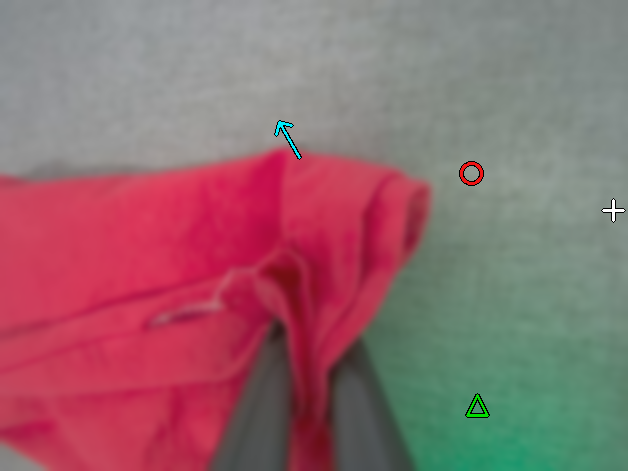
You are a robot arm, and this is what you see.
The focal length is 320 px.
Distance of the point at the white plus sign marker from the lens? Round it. 8 cm
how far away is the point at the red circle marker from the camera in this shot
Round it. 8 cm
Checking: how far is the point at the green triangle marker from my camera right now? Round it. 9 cm
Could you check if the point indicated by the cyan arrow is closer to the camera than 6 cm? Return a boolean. false
